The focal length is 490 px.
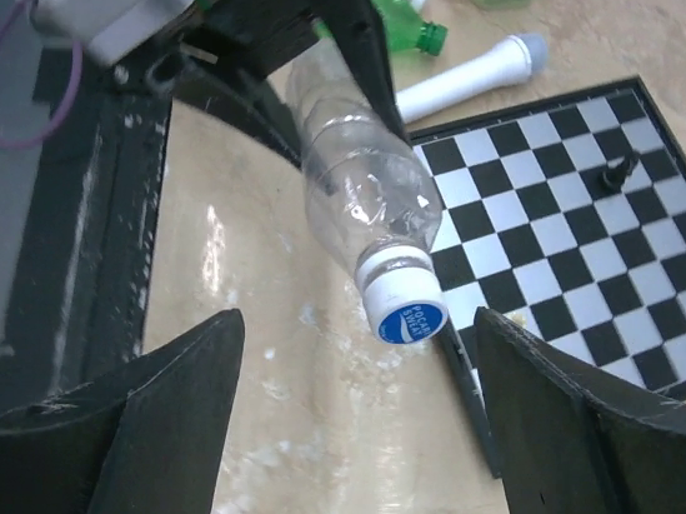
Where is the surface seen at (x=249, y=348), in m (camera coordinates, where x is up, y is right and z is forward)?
(-0.079, -0.081, 0.428)

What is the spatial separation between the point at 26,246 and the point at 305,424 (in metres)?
0.288

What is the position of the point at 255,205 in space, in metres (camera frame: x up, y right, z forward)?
(0.048, -0.082, 0.469)

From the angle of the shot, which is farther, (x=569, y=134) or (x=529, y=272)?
(x=569, y=134)

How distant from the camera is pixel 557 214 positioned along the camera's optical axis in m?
0.460

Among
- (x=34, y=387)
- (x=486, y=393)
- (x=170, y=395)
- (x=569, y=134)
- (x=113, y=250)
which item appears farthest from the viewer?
(x=569, y=134)

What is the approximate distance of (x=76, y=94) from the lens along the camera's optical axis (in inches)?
19.15

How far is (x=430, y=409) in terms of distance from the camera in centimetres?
42.0

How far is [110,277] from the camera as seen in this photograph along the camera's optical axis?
437 mm

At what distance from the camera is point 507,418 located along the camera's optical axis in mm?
114

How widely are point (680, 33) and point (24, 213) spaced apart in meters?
0.735

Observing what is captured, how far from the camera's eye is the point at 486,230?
451mm

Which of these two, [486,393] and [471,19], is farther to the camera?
[471,19]

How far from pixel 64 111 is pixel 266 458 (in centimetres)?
37.3

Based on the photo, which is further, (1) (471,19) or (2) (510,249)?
(1) (471,19)

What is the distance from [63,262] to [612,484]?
18.33 inches

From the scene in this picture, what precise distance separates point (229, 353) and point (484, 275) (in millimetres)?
340

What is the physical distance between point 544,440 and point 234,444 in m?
0.358

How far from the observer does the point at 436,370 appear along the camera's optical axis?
430mm

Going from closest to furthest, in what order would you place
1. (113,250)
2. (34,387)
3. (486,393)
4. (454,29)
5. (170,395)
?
(170,395)
(486,393)
(34,387)
(113,250)
(454,29)

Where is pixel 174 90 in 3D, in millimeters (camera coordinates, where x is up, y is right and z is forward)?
(70, -71, 210)

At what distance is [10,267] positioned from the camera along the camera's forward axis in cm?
43.1

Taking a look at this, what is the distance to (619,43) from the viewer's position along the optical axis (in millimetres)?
557
